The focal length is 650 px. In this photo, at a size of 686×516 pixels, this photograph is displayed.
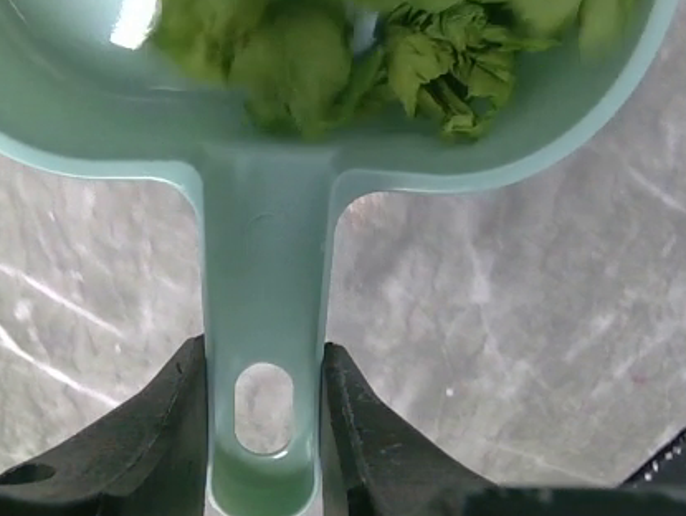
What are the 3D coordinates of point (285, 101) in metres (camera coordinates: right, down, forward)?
(-0.011, -0.030, 0.125)

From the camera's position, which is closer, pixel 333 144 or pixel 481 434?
pixel 333 144

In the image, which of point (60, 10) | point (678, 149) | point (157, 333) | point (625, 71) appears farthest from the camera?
point (157, 333)

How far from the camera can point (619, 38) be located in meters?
0.122

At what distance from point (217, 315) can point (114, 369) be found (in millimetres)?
93

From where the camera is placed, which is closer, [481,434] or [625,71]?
[625,71]

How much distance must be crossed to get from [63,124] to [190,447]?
0.230 ft

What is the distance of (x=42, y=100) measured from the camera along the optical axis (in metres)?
0.131

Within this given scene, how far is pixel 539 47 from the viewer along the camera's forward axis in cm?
13.2

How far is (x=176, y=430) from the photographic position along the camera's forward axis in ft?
0.305

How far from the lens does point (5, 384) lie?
210 mm

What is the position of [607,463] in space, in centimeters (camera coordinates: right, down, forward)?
(9.4, 7.4, 23.5)

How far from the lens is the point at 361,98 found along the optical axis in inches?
5.23

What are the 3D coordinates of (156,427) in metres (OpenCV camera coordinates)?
(-0.028, 0.025, 0.093)

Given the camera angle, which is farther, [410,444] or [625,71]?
[625,71]

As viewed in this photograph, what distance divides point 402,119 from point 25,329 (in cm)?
13.6

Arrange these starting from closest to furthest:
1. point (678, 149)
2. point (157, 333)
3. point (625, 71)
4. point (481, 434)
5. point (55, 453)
point (55, 453)
point (625, 71)
point (678, 149)
point (157, 333)
point (481, 434)

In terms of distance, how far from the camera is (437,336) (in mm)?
200

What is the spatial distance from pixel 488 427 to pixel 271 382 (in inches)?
2.99

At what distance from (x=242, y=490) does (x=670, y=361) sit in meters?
0.141

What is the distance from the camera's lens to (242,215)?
127mm

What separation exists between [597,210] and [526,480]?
0.114 metres

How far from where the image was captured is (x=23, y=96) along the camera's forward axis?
12.8 centimetres
